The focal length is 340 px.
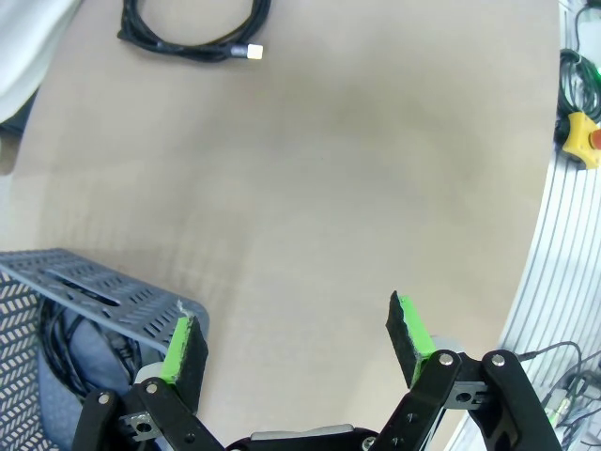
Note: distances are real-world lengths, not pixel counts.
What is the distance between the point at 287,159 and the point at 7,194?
34.3cm

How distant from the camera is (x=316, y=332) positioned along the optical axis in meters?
0.32

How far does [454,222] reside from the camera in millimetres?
319

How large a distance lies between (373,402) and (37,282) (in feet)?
1.10

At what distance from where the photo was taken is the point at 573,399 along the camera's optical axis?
1.363ft

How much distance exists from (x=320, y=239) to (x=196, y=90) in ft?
0.61

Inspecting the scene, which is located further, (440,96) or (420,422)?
(440,96)

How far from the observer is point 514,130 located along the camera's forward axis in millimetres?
316

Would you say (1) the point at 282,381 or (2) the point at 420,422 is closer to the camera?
(2) the point at 420,422

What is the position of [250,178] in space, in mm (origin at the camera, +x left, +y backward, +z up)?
(47, -309, 47)

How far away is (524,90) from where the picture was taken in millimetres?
314

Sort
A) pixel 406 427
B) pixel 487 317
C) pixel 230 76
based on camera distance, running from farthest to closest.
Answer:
1. pixel 487 317
2. pixel 230 76
3. pixel 406 427

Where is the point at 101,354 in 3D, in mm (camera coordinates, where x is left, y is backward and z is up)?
(217, -310, -135)

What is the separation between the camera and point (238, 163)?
0.31 metres

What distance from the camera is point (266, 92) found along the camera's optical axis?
0.999 ft

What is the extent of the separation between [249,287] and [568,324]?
1.948 feet

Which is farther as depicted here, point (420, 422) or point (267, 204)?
point (267, 204)

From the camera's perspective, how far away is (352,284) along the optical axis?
0.32 metres

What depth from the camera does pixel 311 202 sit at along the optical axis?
0.31 meters

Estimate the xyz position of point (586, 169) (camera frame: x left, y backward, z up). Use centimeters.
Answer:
(-51.6, -45.5, 11.0)

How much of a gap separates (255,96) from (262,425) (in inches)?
13.26

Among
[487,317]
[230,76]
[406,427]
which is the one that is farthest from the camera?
[487,317]

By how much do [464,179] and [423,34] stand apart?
162 mm
